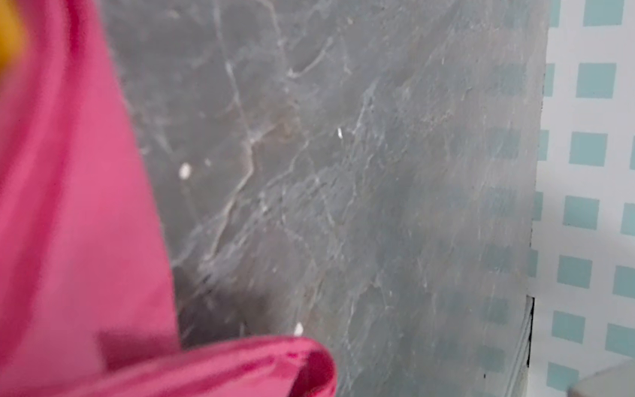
1. Is the surface at 363,139 set back farther from the camera than the surface at 446,278? (Y/N)
N
2. nearer the camera? the surface at 601,138 or the surface at 376,382
Reply in plain English.
That would be the surface at 376,382.
3. Is the surface at 311,31 further away from the camera than the surface at 157,114? (Y/N)
Y
4. What distance is there between the surface at 446,278 and the surface at 157,114? Measure in centimeters. Reply in plain English.
Straight line: 17.0 cm.
5. Guess how far the surface at 211,330 is from the lens. Measure in centimeters. Reply in plain English.
Roughly 8.0 cm from the viewpoint.
